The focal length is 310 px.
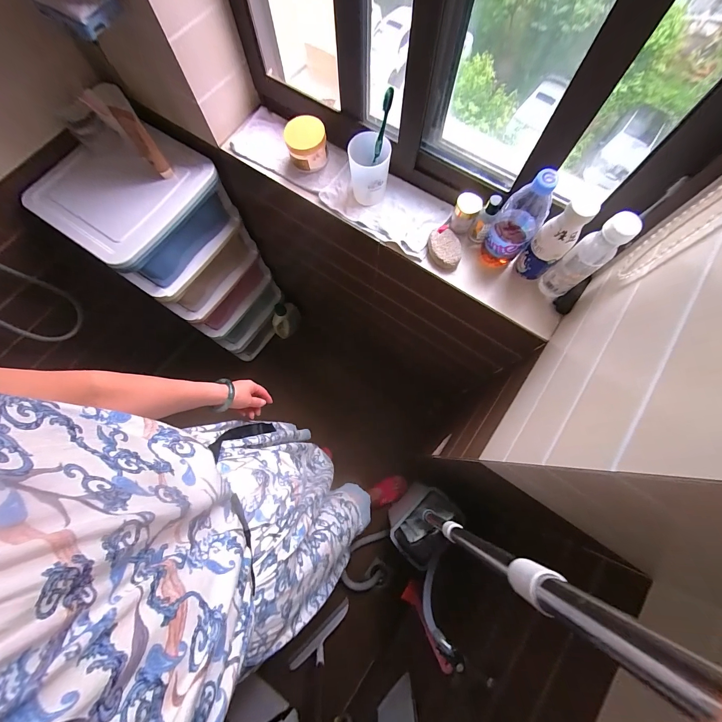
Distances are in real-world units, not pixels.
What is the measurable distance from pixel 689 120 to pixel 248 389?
791 millimetres

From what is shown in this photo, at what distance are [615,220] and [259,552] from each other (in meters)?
0.66

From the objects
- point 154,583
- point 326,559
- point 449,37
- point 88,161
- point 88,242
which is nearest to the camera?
point 154,583

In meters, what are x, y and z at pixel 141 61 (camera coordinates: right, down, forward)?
(-0.438, -0.596, 0.621)

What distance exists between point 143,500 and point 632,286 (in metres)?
0.60

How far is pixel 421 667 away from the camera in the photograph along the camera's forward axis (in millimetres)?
1149

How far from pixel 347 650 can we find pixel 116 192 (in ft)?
5.78

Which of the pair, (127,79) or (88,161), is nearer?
(127,79)

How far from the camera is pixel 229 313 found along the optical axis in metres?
1.12

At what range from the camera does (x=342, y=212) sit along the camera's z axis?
0.66 metres

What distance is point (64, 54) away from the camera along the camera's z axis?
657 millimetres

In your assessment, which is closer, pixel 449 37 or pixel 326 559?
pixel 449 37

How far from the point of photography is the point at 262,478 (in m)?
0.45

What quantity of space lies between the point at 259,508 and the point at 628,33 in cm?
71.1

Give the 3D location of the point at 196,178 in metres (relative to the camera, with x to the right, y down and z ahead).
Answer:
(-0.396, -0.442, 0.754)

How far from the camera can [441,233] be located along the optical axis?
2.009 feet

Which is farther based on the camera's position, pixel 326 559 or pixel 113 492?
pixel 326 559

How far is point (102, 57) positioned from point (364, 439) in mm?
1416

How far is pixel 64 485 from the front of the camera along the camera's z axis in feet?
0.67

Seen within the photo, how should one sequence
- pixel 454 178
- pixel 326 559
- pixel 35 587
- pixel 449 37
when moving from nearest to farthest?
pixel 35 587, pixel 449 37, pixel 326 559, pixel 454 178

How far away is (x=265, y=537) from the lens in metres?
0.41

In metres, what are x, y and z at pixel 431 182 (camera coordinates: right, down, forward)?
(0.148, -0.372, 0.653)

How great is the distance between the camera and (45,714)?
5.48 inches
